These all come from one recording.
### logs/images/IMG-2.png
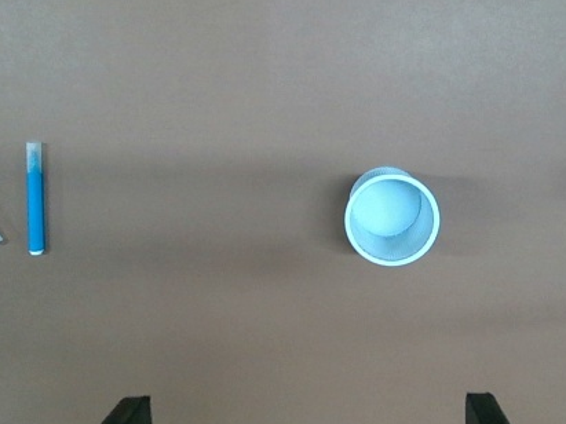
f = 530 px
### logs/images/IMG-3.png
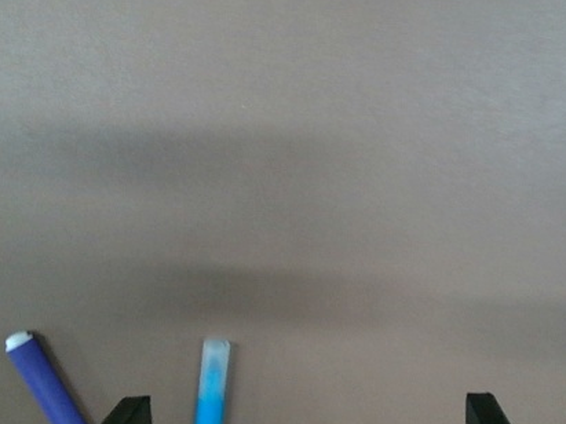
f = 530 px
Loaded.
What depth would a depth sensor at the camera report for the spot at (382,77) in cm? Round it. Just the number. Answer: 29
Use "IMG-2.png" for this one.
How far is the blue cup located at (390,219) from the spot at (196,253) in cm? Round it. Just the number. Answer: 23
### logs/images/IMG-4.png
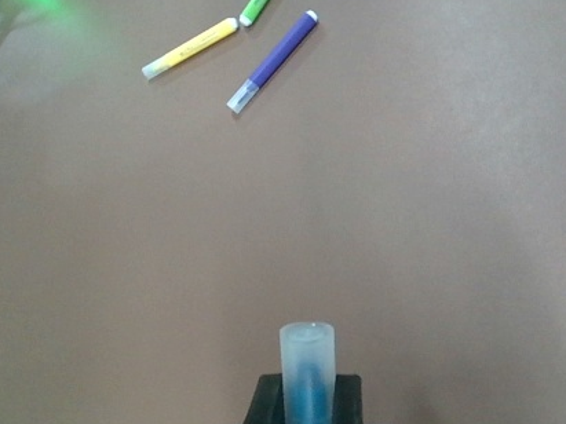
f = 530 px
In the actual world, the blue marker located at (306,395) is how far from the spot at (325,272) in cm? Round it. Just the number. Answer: 28
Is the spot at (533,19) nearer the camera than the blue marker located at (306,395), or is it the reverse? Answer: blue marker located at (306,395)
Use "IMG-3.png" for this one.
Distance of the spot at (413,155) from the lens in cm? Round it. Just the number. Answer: 29
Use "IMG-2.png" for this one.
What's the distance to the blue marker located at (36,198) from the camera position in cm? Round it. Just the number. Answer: 64
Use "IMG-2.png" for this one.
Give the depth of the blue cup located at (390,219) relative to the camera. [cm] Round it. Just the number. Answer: 59
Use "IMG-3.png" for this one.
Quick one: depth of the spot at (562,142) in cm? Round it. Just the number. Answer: 28
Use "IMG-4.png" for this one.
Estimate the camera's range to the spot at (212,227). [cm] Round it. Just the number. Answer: 52
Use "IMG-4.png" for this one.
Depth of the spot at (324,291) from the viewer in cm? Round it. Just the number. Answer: 43
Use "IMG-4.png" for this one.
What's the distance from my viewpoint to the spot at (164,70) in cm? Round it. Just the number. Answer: 66
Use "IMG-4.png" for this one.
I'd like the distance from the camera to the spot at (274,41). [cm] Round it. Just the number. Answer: 58
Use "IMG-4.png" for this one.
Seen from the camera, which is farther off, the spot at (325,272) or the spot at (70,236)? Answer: spot at (70,236)
